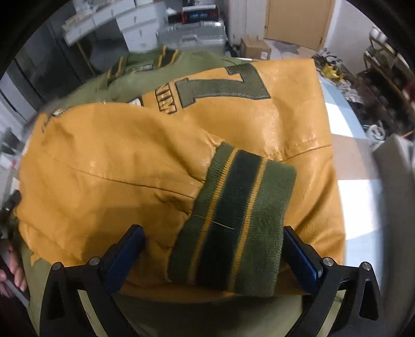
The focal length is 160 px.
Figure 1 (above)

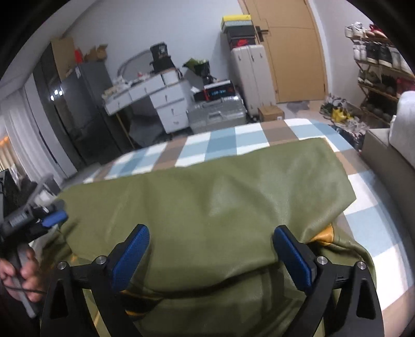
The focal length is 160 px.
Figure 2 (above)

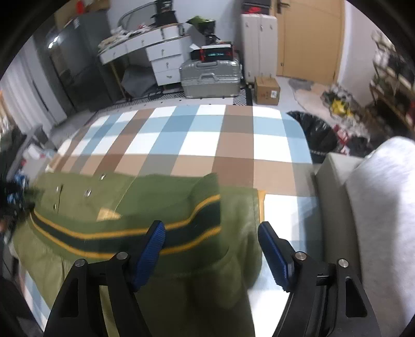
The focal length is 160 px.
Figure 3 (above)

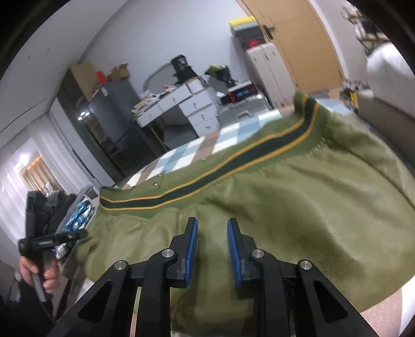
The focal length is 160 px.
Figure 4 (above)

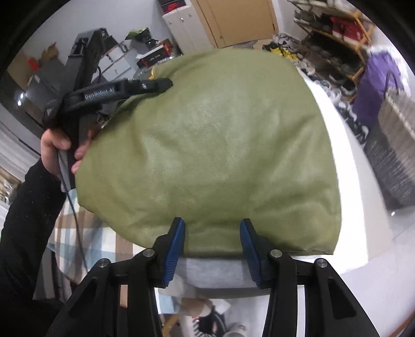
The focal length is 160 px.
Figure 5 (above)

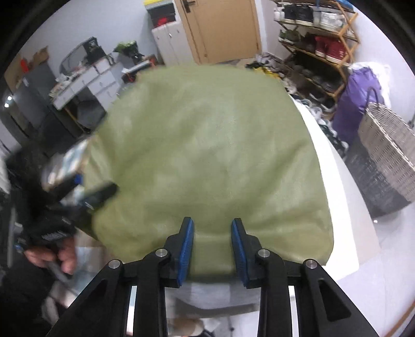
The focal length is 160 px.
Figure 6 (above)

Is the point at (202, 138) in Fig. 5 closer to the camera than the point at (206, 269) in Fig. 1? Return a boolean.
false
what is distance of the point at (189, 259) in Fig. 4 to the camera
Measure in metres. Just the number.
0.074
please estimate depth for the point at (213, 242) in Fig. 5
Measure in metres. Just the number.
0.125
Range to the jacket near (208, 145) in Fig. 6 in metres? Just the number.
0.141
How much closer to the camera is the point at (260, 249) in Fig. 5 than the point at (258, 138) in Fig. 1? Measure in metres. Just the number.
0.049
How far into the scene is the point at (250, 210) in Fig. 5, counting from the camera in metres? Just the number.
0.120
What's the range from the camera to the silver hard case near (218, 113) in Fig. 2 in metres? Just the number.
1.171
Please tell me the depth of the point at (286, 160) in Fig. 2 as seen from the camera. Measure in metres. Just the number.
0.143
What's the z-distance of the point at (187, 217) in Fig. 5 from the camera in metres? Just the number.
0.126
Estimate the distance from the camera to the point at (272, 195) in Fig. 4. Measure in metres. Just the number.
0.128
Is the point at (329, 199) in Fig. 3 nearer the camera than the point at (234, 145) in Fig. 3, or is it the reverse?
point at (329, 199) in Fig. 3
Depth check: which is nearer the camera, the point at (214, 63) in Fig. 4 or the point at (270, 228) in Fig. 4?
point at (270, 228) in Fig. 4
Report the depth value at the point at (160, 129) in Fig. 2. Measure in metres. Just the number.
1.599
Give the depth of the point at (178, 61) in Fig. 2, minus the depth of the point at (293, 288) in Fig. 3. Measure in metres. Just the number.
1.372
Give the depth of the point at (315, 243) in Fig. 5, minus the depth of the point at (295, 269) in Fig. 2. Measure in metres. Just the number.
0.037
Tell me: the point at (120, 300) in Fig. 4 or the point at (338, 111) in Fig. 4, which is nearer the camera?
point at (120, 300) in Fig. 4
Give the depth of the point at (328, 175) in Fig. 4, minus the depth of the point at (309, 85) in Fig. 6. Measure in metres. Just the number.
-0.746
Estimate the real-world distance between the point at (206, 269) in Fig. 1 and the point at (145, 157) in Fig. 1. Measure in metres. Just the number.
0.091
